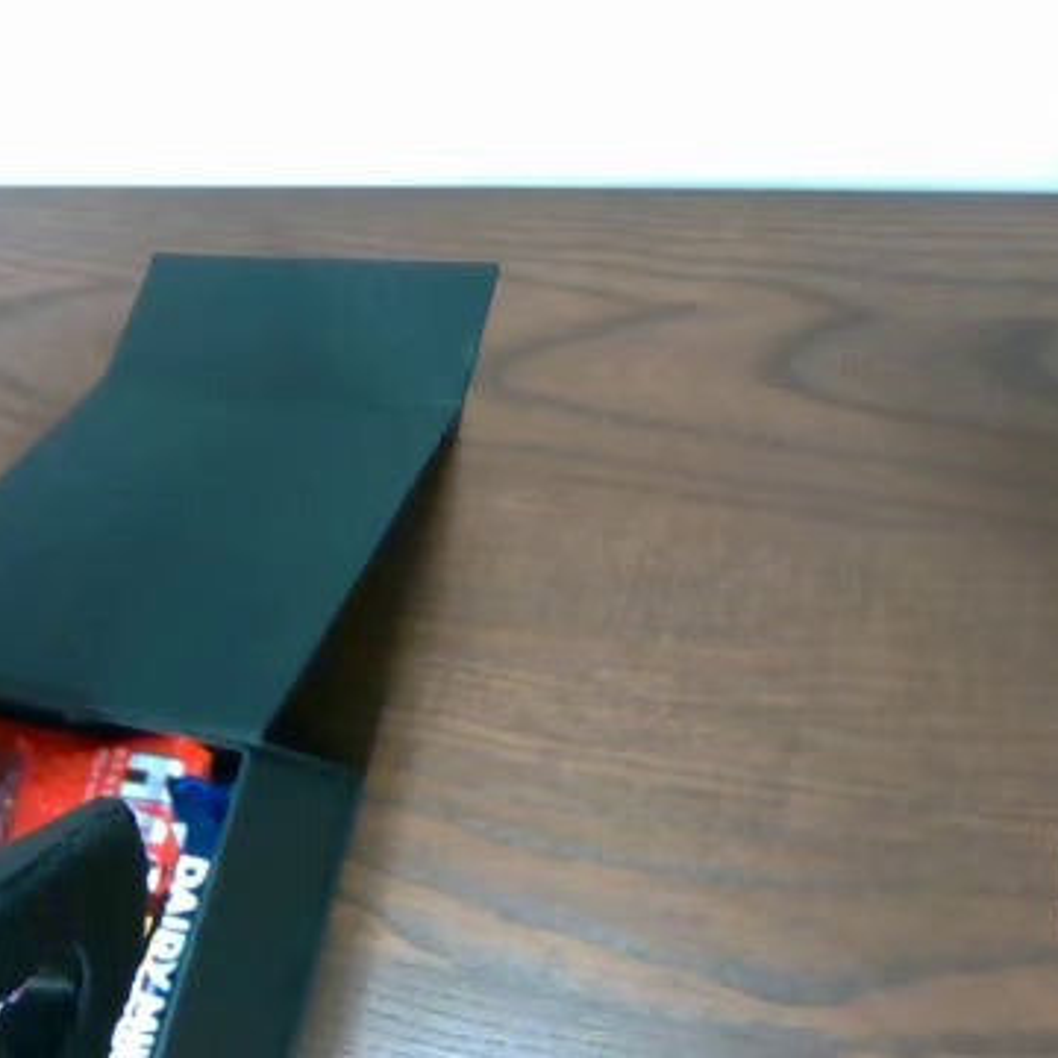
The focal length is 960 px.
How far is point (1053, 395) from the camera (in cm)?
37.7
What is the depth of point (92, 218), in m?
0.536
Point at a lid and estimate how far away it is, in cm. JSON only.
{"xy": [121, 598], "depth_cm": 36.6}
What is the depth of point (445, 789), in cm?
37.5
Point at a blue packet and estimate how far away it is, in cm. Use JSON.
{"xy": [201, 797], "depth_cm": 33.0}
